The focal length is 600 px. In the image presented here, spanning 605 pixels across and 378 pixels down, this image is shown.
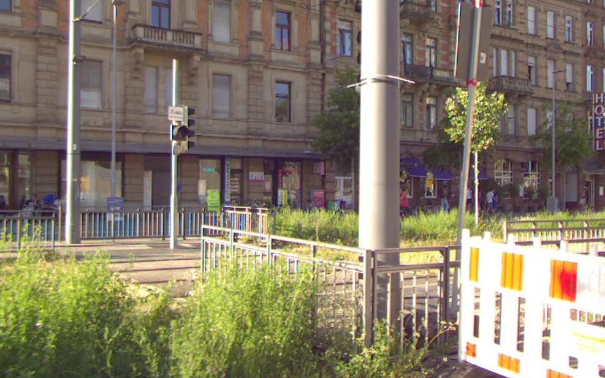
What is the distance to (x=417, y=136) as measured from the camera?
133ft

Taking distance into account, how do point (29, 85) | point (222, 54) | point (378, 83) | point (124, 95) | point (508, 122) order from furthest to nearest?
point (508, 122) → point (222, 54) → point (124, 95) → point (29, 85) → point (378, 83)

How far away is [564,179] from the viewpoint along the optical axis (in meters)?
51.4

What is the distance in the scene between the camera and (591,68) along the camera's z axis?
51.7m

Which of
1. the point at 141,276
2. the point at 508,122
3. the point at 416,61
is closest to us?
the point at 141,276

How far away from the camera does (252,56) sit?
109ft

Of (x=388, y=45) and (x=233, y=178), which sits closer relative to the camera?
(x=388, y=45)

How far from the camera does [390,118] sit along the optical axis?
5.17 meters

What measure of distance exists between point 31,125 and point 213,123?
30.2 feet

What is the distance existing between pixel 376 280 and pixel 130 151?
26193 millimetres

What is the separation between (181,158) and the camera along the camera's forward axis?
3097cm

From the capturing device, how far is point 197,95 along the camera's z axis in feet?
104

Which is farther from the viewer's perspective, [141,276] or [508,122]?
[508,122]

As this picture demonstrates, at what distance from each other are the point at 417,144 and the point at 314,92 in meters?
8.85

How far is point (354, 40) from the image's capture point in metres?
5.14

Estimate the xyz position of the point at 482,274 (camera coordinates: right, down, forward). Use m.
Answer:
(1.36, 0.62, 4.68)

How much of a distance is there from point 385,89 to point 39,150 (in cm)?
2541

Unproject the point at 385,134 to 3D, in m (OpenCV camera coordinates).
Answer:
(0.69, -0.44, 5.12)

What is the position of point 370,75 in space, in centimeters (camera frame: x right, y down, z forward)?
(57, -93, 513)

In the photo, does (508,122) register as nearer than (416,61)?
No

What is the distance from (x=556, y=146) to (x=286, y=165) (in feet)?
59.8

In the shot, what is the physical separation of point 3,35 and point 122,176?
26.7 feet

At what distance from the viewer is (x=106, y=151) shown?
28.8m
